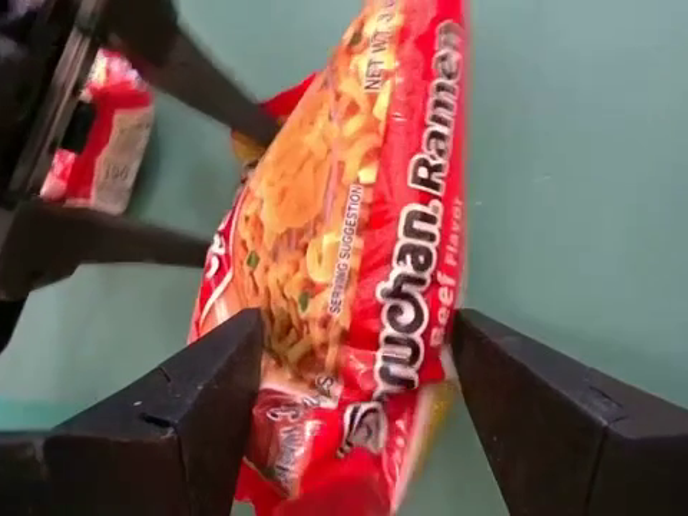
How far apart are the spot at (343, 241) and the spot at (429, 155) in real space, point to point (centimeters)? About 2.8cm.
If I'm looking through this camera, how far away is the spot at (146, 184) (centimeters)? The spot at (146, 184) sits about 25.4cm away.
camera to the spot at (194, 419) distance pls
Answer in centimeters. 6.1cm from the camera.
Next, the distance between the spot at (194, 419) and the spot at (306, 46). Answer in centimeters. Looks like 16.7cm.
Give me the depth of the spot at (429, 155). Answer in centimeters. About 10.6cm from the camera.
Tell which is farther away: the spot at (343, 241) or the spot at (306, 46). The spot at (306, 46) is farther.
Depth estimate for the spot at (231, 177), please. Answer in centimeters. Around 20.2cm.
